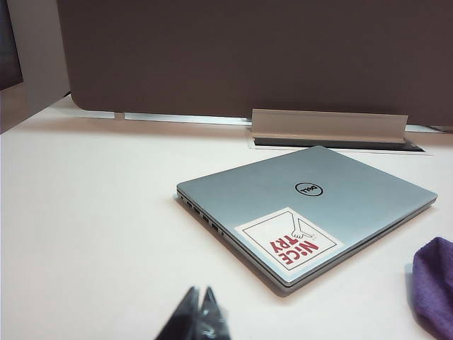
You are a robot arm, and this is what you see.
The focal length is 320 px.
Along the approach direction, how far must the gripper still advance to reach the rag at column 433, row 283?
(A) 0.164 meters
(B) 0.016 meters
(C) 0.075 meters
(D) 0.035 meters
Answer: A
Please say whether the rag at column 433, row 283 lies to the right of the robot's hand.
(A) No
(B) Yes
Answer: B
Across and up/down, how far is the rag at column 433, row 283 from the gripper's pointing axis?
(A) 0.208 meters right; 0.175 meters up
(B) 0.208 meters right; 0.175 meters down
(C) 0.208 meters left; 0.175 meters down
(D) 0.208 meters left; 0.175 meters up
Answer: B
